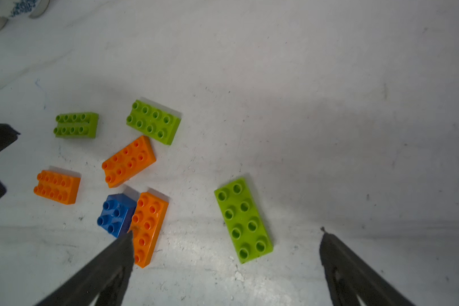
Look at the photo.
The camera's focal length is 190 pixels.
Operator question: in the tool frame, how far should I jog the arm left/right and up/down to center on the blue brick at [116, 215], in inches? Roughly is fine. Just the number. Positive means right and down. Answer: [-5, 3]
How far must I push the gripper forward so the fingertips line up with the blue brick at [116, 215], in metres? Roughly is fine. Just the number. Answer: 0.09
